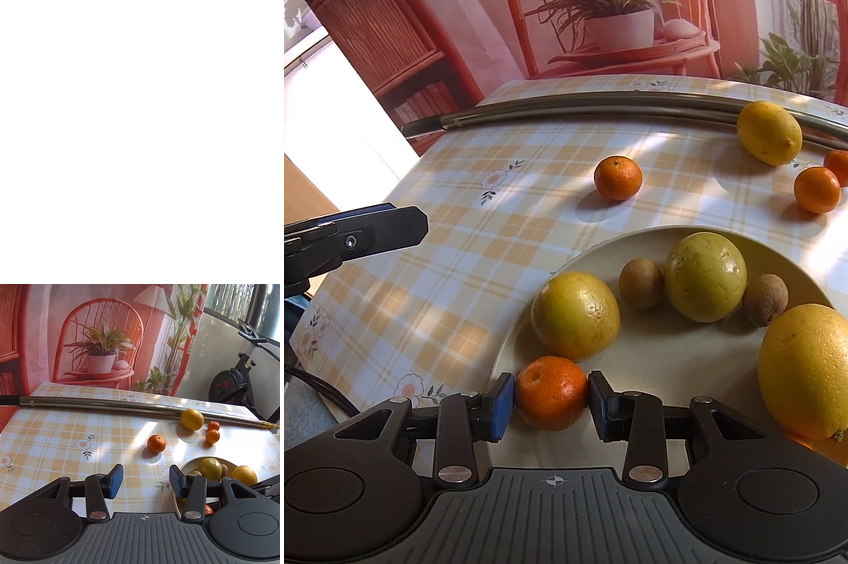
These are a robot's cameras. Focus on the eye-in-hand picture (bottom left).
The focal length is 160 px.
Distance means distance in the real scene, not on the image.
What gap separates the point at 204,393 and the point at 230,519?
177.9 cm

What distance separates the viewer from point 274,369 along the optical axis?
101.2 centimetres

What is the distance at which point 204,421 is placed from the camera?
46.7cm

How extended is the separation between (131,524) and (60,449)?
10.47 inches

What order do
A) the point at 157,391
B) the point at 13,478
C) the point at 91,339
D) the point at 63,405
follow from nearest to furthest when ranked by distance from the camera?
the point at 13,478
the point at 63,405
the point at 91,339
the point at 157,391

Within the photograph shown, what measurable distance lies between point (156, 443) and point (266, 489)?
21.6cm

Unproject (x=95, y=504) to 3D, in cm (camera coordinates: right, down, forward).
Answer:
(-2.1, 3.8, 6.8)

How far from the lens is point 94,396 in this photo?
46.3cm

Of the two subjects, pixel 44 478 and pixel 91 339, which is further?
pixel 91 339

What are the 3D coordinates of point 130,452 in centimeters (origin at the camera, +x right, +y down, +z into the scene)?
(-2.0, 5.5, 31.1)

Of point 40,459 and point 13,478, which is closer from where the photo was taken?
point 13,478

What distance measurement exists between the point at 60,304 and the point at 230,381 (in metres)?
1.376

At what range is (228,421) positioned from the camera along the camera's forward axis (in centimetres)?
48.2

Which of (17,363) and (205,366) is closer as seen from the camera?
(17,363)

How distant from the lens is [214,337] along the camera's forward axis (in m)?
1.310

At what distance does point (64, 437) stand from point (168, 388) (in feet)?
2.962

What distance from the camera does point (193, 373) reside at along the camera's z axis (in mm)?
1523

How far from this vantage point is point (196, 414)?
0.389 m

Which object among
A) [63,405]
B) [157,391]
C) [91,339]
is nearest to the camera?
[63,405]

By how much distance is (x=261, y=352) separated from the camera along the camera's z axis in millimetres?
1111

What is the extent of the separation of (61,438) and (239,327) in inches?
58.35

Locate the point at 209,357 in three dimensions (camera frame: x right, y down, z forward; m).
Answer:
(0.702, -0.682, 1.433)

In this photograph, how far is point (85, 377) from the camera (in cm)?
64.3
